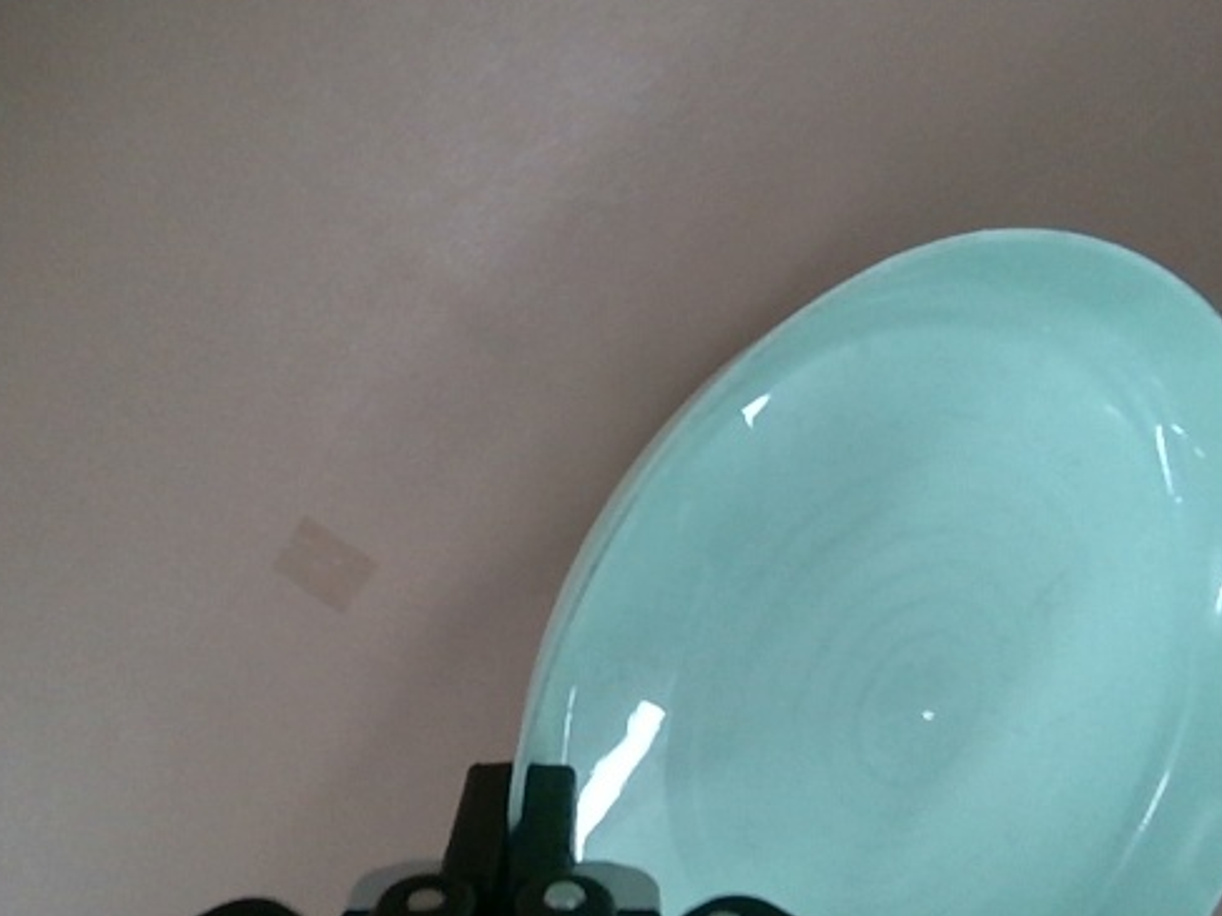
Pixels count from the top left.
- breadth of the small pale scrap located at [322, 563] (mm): 28
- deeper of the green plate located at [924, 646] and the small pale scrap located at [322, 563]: small pale scrap
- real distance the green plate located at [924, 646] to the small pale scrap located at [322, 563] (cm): 22
